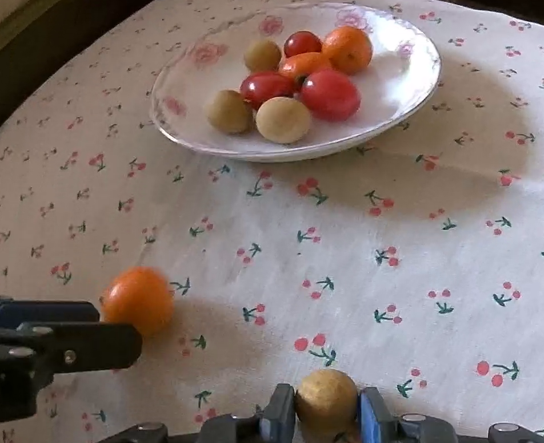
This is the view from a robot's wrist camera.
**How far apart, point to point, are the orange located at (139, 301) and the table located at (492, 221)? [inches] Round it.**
7 inches.

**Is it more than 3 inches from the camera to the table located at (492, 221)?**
Yes.

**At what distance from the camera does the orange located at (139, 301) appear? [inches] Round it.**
7 inches.

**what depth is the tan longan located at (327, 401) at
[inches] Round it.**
5 inches.

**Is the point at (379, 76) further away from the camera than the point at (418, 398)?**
Yes.

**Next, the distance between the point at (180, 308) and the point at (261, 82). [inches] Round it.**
6 inches.

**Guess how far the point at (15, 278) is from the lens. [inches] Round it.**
10 inches.

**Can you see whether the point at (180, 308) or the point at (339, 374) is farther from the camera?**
The point at (180, 308).

